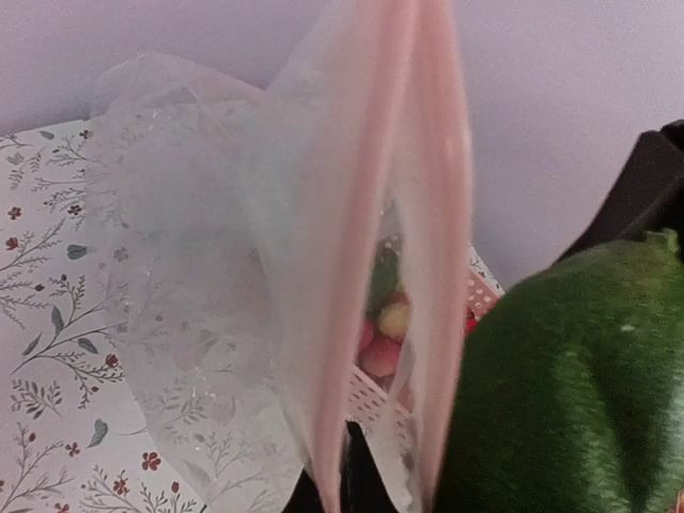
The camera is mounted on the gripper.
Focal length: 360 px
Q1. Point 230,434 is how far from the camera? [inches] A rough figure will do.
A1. 11 inches.

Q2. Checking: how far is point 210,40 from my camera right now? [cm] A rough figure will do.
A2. 44 centimeters.

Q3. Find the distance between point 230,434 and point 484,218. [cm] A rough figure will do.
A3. 53 centimeters.

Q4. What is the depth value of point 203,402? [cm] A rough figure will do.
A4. 29 centimeters.

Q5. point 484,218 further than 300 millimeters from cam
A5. Yep.

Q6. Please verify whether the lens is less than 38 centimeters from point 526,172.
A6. Nope.

